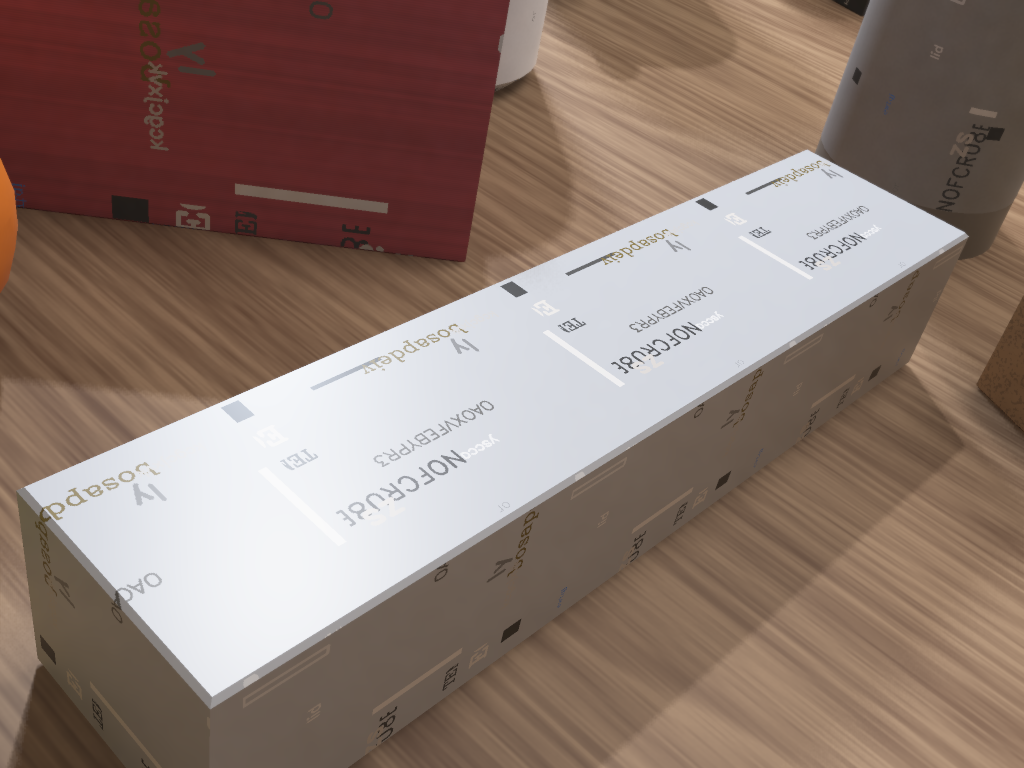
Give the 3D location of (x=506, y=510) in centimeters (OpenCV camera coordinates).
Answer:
(-0.1, 1.8, 16.4)

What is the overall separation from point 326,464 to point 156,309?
0.097m

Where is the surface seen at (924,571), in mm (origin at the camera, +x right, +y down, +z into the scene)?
(78, 36, 223)

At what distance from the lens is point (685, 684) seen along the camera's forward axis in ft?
0.630

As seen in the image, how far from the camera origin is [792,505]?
0.758ft

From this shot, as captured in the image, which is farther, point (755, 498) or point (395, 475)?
point (755, 498)

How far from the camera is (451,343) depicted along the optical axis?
7.57 inches

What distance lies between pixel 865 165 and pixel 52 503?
23.6cm

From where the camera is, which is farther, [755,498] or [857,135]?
[857,135]

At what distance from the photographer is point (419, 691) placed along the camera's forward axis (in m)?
0.173

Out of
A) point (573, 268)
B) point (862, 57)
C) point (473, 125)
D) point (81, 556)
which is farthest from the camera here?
point (862, 57)

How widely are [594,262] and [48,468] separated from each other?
105 millimetres

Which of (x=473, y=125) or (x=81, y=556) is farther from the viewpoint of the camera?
(x=473, y=125)

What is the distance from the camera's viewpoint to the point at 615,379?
0.192 metres

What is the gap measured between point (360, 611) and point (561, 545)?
0.146 ft

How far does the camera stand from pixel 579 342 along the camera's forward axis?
19.9cm

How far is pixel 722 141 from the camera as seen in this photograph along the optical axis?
1.169 ft

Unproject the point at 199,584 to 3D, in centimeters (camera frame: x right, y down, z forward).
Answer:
(-3.9, 2.5, 14.5)

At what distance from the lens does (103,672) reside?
0.155 m

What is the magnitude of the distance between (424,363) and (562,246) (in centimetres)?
11.3

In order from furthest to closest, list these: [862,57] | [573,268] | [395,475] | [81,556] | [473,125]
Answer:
1. [862,57]
2. [473,125]
3. [573,268]
4. [395,475]
5. [81,556]

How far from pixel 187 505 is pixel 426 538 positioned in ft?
0.104

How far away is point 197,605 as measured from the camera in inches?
5.61
